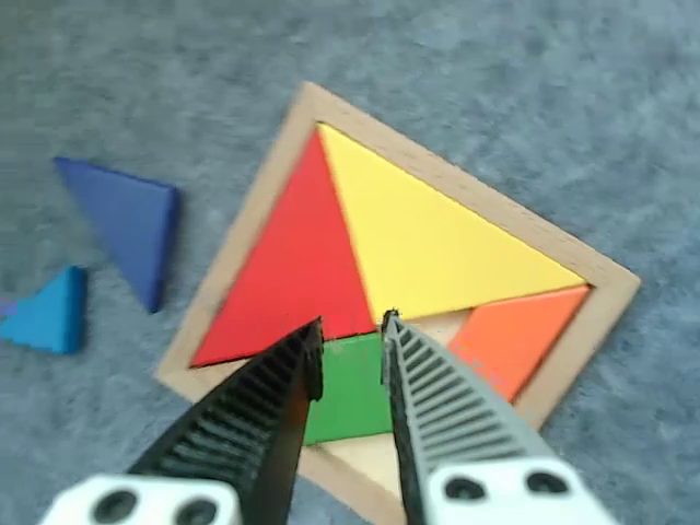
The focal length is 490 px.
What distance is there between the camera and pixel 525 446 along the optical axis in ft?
0.269

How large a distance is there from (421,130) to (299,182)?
0.045m

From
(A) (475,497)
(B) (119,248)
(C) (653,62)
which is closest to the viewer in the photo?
(A) (475,497)

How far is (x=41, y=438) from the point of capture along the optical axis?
207 millimetres

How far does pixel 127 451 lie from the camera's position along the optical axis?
0.200 meters

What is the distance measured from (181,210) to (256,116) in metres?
0.045

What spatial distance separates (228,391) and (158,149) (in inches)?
4.58

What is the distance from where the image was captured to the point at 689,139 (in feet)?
0.503

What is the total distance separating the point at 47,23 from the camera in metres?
0.184

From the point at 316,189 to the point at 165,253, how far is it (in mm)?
63

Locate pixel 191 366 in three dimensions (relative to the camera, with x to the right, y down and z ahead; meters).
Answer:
(-0.058, 0.038, 0.182)

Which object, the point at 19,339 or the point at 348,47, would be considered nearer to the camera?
the point at 348,47

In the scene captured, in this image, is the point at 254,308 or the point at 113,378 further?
the point at 113,378

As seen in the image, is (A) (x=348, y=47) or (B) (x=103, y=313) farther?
(B) (x=103, y=313)

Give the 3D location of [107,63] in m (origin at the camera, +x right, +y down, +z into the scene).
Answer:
(-0.089, -0.073, 0.182)

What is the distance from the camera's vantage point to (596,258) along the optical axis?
155mm

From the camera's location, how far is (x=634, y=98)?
15.4 centimetres

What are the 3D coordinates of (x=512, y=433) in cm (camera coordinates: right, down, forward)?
(2.8, 2.9, 8.5)

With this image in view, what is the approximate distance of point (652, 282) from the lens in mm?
161

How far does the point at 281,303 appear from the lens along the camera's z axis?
172 mm

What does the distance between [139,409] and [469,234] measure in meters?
0.145

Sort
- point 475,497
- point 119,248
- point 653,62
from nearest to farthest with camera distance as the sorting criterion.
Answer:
1. point 475,497
2. point 653,62
3. point 119,248

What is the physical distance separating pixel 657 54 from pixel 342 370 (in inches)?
5.56
